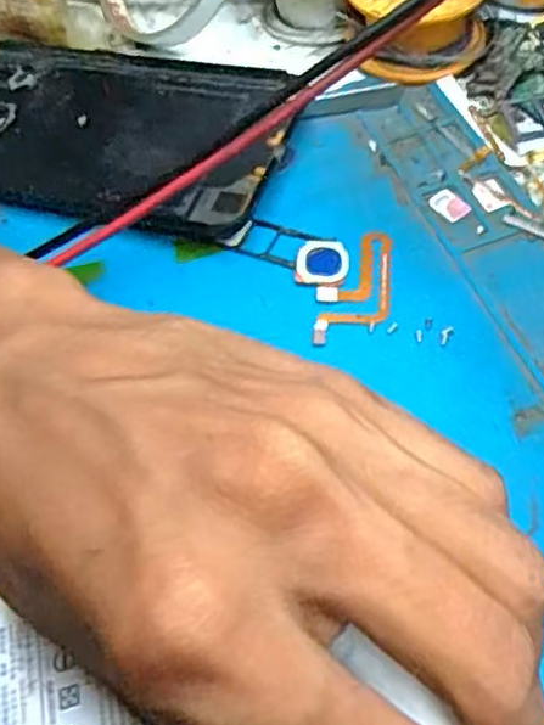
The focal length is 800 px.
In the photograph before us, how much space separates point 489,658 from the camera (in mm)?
123

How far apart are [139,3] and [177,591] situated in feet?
1.031

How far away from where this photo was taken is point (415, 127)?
10.90 inches

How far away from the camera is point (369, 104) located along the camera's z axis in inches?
11.13

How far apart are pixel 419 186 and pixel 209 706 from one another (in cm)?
19.1

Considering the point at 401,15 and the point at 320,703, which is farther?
the point at 401,15

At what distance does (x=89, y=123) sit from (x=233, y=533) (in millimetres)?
219

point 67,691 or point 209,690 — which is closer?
point 209,690

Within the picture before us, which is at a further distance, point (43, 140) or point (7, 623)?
point (43, 140)

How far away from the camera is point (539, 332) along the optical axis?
0.721 ft

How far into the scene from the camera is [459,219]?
24.9cm

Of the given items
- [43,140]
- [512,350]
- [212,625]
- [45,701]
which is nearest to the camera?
[212,625]

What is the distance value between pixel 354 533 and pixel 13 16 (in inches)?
11.61

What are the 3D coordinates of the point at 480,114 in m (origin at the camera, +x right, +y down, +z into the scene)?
(0.075, -0.090, 0.277)

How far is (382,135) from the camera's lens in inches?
10.88

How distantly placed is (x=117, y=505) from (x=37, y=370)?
1.76 inches

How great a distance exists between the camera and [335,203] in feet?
0.848

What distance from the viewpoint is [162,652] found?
0.351ft

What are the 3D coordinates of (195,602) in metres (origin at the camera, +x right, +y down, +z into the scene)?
(-0.010, 0.030, 0.108)

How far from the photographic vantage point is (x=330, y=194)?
0.860 ft

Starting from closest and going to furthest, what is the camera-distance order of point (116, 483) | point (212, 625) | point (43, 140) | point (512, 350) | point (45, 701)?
1. point (212, 625)
2. point (116, 483)
3. point (45, 701)
4. point (512, 350)
5. point (43, 140)

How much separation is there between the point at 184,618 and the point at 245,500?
0.71 inches

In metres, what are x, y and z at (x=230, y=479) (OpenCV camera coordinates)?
(-0.006, 0.016, 0.118)
